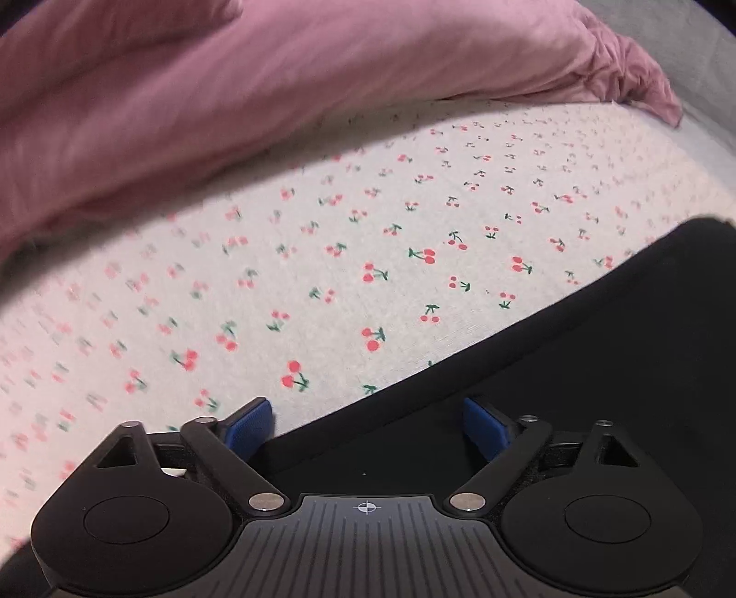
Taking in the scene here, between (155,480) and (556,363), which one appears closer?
(155,480)

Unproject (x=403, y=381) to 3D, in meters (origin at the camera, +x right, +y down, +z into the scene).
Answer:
(0.016, 0.027, 0.150)

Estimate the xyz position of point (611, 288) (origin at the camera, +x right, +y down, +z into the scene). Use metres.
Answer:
(0.157, -0.020, 0.180)

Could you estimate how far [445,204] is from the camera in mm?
236

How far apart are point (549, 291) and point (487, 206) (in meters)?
0.085

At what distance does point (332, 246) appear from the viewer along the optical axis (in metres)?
0.213

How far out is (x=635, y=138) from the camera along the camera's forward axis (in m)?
0.369

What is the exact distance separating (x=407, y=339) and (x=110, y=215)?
0.900ft

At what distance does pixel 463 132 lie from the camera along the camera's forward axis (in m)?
0.316

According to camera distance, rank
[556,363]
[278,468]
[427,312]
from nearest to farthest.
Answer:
1. [278,468]
2. [556,363]
3. [427,312]

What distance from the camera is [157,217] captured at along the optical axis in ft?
0.797

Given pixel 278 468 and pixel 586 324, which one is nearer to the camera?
pixel 278 468

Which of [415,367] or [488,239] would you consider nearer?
[415,367]

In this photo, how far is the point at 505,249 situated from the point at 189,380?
20.6 centimetres

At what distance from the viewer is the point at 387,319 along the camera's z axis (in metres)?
0.181

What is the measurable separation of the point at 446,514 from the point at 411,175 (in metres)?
0.254

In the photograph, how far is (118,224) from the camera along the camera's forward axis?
9.53 inches

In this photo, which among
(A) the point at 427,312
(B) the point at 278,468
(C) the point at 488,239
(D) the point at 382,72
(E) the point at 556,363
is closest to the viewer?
(B) the point at 278,468

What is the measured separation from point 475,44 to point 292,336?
0.364m

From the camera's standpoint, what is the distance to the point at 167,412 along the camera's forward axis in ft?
0.495

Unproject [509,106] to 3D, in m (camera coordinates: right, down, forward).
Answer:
(0.197, -0.293, 0.377)

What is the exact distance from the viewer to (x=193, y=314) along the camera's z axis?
185mm

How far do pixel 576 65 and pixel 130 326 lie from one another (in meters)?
0.692
